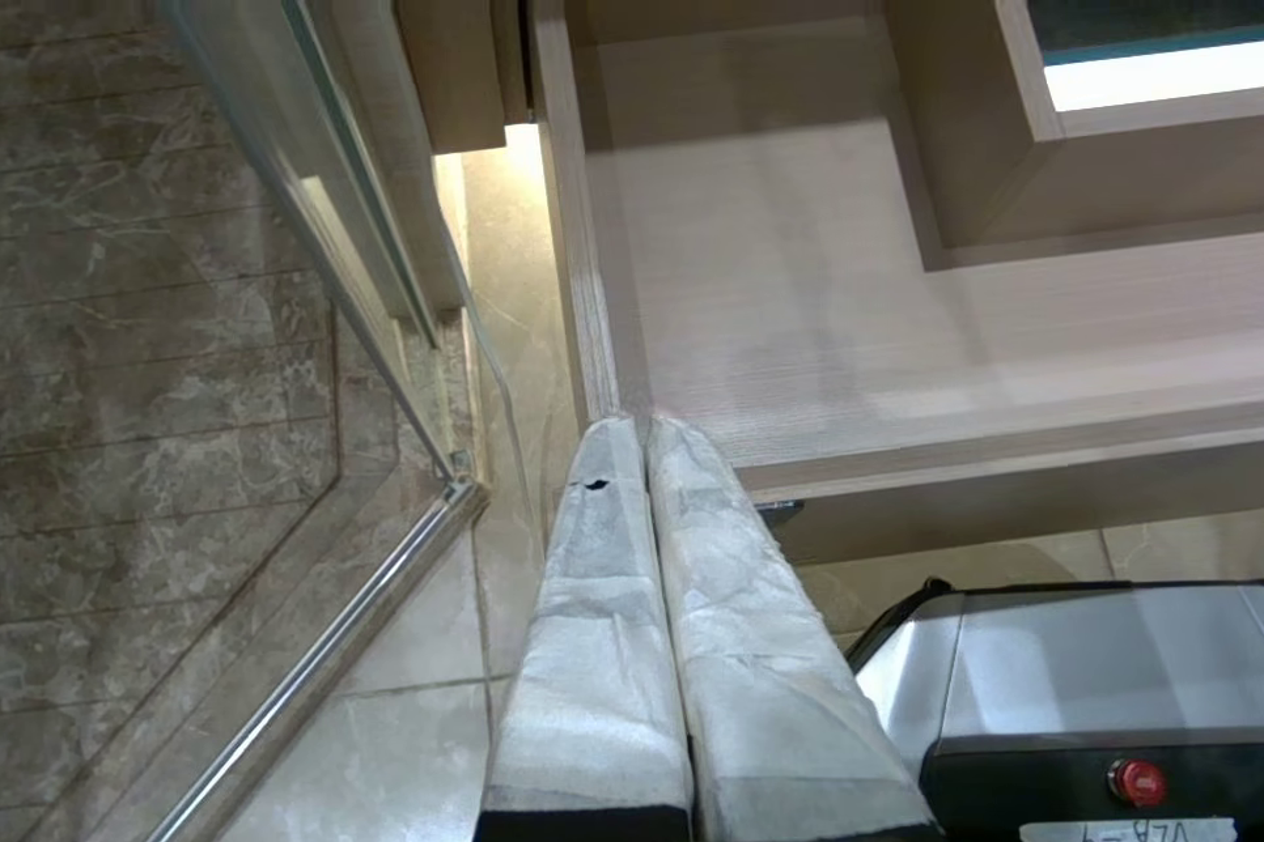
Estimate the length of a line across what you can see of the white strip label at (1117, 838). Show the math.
Physical span ≈ 12.9 cm
Edge pixels: (1022, 840), (1235, 836)
Apparent span = √((1235 - 1022)² + (840 - 836)²) = 213 px
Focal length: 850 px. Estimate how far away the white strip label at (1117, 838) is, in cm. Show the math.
Depth = focal length × physical span / apparent span = 850 × 12.9 / 213 = 51.5 cm
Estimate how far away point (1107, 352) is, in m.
0.57
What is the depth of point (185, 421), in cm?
81.8
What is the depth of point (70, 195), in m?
0.89
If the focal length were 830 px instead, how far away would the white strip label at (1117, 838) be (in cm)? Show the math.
Depth = focal length × physical span / apparent span = 830 × 12.9 / 213 = 50.3 cm
